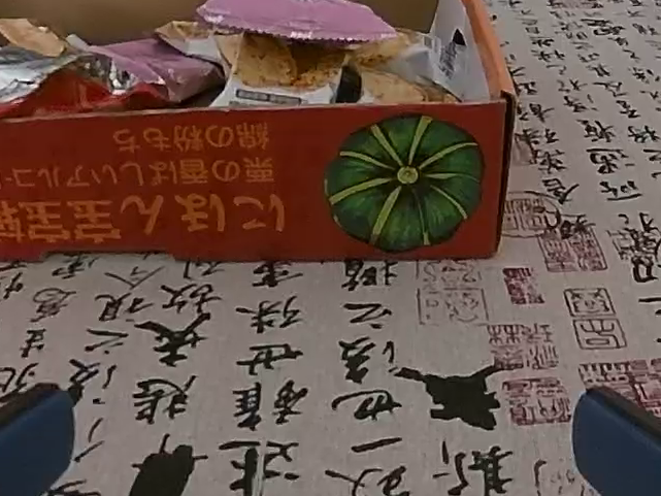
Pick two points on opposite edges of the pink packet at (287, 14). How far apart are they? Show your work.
Actual size ≈ 7.8 cm
Edges: (202, 5), (393, 27)
Size in the image = √((393 − 202)² + (27 − 5)²) = 192 px
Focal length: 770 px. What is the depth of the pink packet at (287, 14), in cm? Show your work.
Distance from the camera = focal length × actual size ÷ size in the image = 770 × 7.8 ÷ 192 = 31.3 cm
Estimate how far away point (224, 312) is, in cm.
28.5
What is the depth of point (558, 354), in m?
0.255
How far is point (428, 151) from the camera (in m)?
0.276
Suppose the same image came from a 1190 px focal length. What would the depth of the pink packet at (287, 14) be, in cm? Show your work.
Distance from the camera = focal length × actual size ÷ size in the image = 1190 × 7.8 ÷ 192 = 48.3 cm
